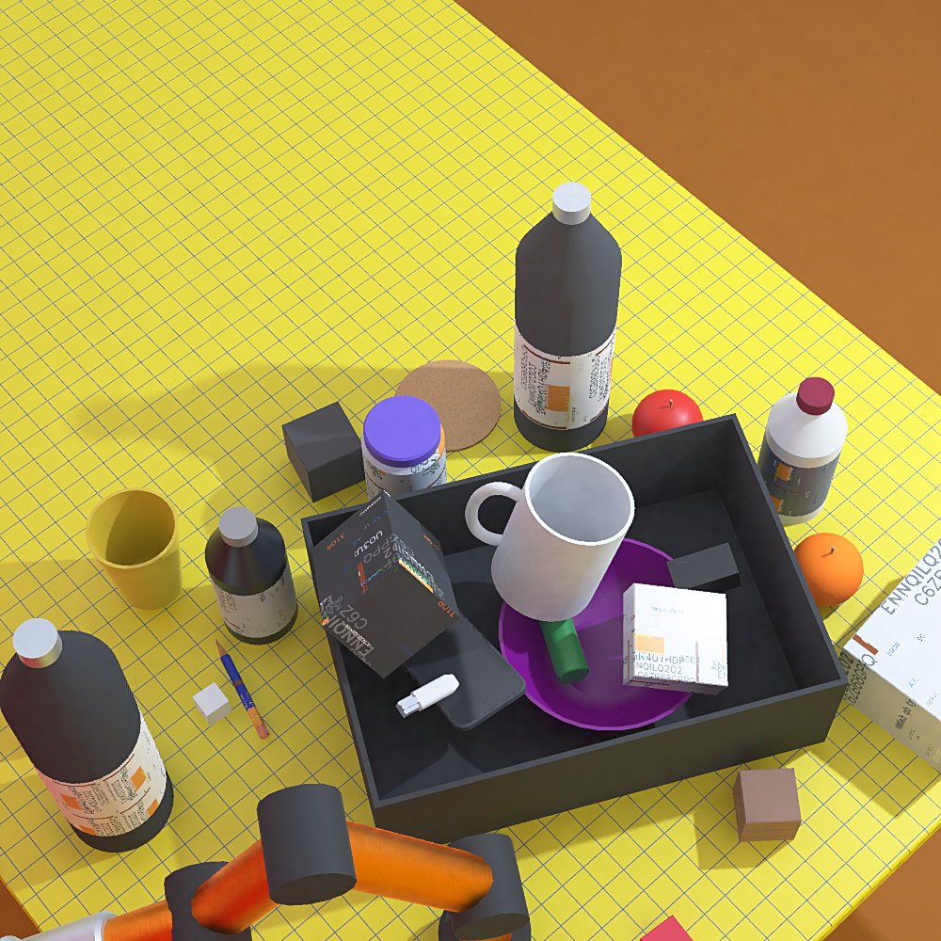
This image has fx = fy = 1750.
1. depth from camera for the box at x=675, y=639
It's 4.6 ft away.
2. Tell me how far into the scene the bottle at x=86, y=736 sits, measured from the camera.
4.0 ft, roughly.
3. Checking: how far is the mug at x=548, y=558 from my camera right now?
4.5 ft from the camera.
